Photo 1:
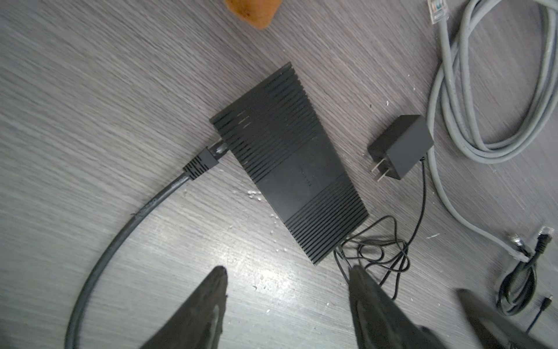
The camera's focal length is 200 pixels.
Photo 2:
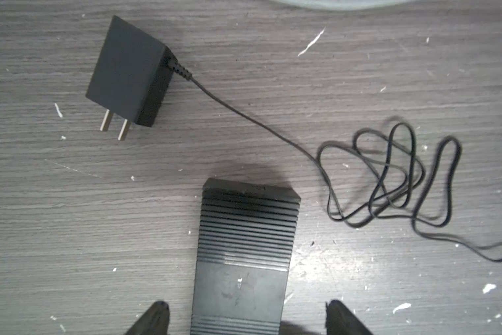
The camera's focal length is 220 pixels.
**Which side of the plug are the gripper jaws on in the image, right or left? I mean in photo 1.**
Left

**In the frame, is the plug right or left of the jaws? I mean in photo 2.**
Left

